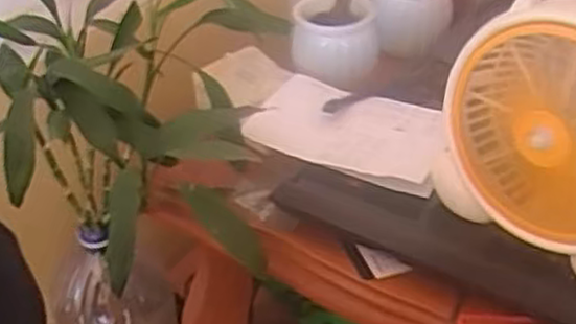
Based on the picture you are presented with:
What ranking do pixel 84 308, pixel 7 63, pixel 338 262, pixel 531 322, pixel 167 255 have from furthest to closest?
pixel 167 255 > pixel 84 308 > pixel 7 63 > pixel 338 262 > pixel 531 322

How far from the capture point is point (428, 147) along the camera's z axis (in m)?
0.842

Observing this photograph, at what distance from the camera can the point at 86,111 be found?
0.807m

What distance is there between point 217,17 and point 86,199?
0.281m

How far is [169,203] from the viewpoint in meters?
0.896

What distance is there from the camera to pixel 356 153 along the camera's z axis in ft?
2.794

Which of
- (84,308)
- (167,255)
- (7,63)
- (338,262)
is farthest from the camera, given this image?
(167,255)

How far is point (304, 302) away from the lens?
113.7 cm

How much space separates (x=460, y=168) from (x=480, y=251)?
81mm

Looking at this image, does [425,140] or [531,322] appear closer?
[531,322]

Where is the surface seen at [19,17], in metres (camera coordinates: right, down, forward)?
(-0.307, -0.166, 0.902)

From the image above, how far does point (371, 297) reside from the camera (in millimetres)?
789

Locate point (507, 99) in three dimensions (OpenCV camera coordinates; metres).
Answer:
(0.205, -0.059, 0.763)

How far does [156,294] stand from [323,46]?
1.487 feet

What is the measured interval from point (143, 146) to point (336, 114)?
0.229 metres

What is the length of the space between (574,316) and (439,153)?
0.631 feet

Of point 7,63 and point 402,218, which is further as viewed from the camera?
point 7,63

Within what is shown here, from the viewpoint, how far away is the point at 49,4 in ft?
2.915

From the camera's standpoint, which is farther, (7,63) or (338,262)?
(7,63)

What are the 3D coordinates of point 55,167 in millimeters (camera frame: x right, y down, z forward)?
(-276, 7, 950)

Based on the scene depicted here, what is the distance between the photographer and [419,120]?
2.926 feet

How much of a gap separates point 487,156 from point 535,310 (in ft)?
0.483

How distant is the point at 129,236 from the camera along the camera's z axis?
2.502 ft
